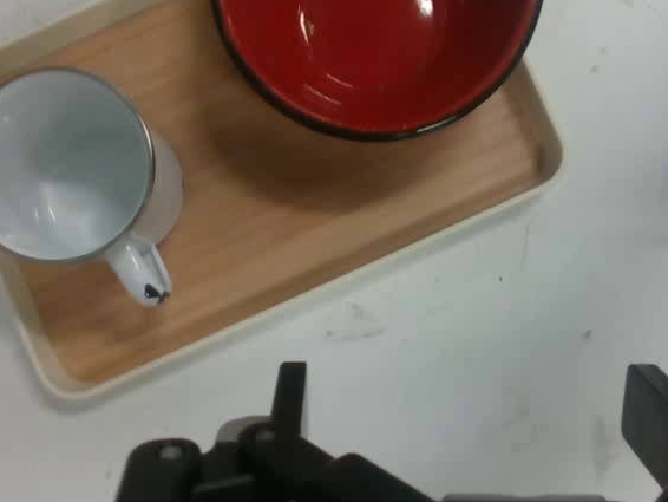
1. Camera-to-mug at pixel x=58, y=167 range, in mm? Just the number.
329
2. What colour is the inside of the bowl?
The inside of the bowl is a glossy red.
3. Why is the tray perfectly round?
The tray isn't round; it's rectangular with rounded corners.
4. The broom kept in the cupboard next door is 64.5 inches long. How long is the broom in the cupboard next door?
64.5 inches
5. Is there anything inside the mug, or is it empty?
It's empty
